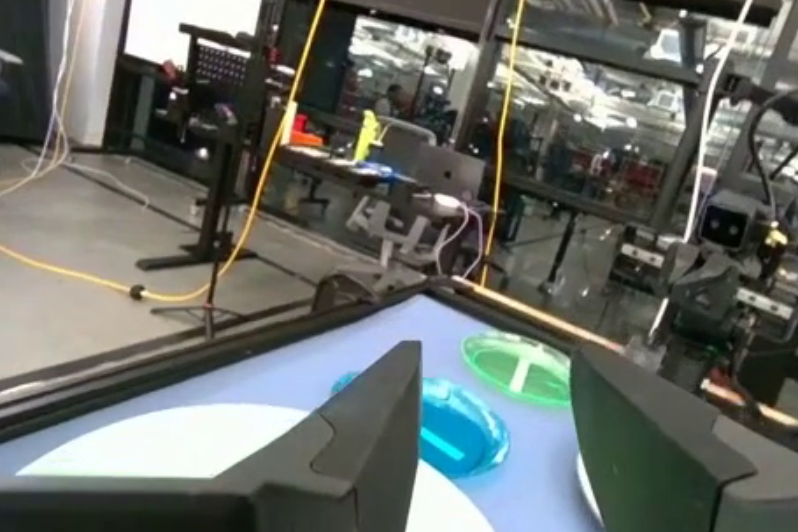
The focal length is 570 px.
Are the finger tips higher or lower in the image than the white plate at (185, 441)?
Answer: higher
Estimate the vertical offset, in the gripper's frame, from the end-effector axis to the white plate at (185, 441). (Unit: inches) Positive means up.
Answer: -6.4
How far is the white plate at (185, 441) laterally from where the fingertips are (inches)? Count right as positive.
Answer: -6.5
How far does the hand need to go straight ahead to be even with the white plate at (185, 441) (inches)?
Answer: 7.4
